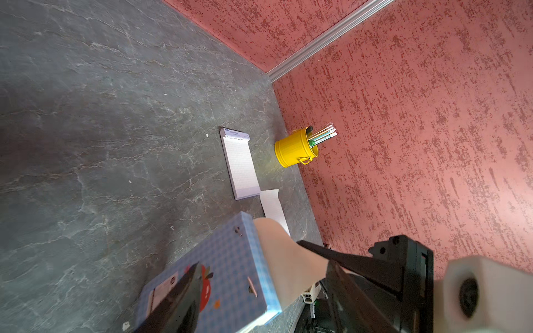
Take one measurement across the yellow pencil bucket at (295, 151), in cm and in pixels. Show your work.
True size ~ 11.2 cm
Edges: (278, 160), (308, 143)
Size in pixels = sqrt((308 - 278)**2 + (160 - 143)**2) = 34 px
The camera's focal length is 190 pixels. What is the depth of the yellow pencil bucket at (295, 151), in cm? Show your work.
Depth = focal length * true size / size in pixels = 190 * 11.2 / 34 = 62.6 cm
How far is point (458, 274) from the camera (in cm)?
10.7
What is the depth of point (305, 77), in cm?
79.2
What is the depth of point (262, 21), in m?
0.565
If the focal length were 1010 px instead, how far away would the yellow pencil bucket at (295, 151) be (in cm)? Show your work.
Depth = focal length * true size / size in pixels = 1010 * 11.2 / 34 = 332.7 cm
